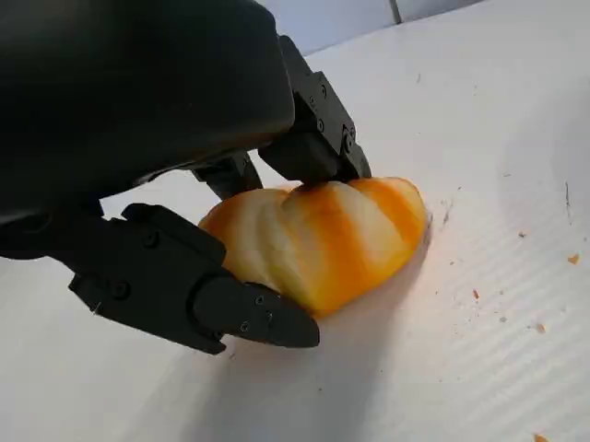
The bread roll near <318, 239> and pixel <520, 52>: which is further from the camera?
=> pixel <520, 52>
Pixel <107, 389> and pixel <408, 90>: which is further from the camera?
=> pixel <408, 90>
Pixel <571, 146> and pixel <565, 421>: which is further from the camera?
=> pixel <571, 146>
